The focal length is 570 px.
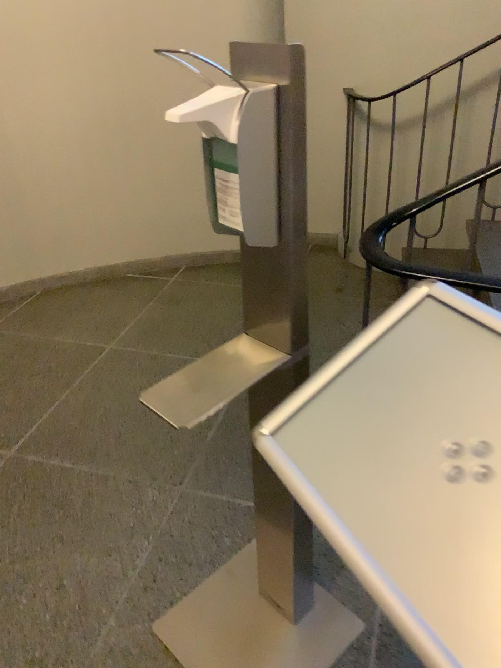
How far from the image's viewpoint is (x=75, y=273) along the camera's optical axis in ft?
10.6

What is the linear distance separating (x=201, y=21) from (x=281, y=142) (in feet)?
7.55

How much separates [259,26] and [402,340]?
8.92 ft

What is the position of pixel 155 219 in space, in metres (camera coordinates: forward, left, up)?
(3.24, 0.54, 0.65)

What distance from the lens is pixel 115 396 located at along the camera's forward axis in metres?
2.34

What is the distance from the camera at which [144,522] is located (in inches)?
70.2

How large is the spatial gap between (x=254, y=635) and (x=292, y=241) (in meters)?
1.06

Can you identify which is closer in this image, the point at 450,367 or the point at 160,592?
the point at 450,367

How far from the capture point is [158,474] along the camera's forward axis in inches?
77.1

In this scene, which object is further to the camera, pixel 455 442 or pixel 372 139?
pixel 372 139

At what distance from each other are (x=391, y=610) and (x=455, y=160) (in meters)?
2.98

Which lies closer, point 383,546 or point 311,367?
point 383,546

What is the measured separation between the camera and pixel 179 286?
10.4 ft

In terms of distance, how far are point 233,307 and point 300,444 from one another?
228 centimetres

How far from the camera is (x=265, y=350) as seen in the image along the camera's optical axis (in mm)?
1070

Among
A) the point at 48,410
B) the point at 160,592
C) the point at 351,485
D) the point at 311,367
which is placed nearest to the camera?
the point at 351,485

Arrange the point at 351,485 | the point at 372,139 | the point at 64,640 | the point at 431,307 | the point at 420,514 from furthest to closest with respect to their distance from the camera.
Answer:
1. the point at 372,139
2. the point at 64,640
3. the point at 431,307
4. the point at 351,485
5. the point at 420,514

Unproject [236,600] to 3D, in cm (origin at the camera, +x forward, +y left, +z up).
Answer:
(154, 4, -72)

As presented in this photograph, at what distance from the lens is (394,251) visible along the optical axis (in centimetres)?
323

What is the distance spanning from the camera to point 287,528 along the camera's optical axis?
138 centimetres

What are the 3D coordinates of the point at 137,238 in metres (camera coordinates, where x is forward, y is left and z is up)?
(3.27, 0.66, 0.55)

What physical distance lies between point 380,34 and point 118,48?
1.33 metres

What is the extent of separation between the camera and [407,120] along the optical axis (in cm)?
305
